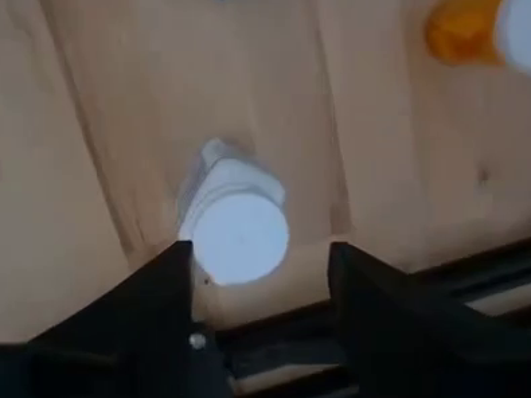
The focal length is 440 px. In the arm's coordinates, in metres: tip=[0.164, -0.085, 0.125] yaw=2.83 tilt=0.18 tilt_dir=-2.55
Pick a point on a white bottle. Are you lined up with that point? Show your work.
White bottle: at (233, 194)
Spot straight below the gripper: (239, 211)
Offset right in the picture ≈ -0.002 m
Offset up in the picture ≈ 0.006 m
Picture right, in the arm's axes = (cos(yaw), sin(yaw)) = (cos(2.83), sin(2.83)) = (-0.952, 0.307)
Picture up, in the arm's axes = (-sin(yaw), cos(yaw)) = (-0.307, -0.952)
Move = offset right × picture right + offset up × picture up = -0.002 × (-0.952, 0.307) + 0.006 × (-0.307, -0.952) = (0.000, -0.006) m
Goal = tip + move = (0.164, -0.085) + (0.000, -0.006) = (0.164, -0.091) m
Distance to move = √(0.000² + (-0.006)²) = 0.006 m
Lined up (within 0.02 m)? 0.006 < 0.02, so yes
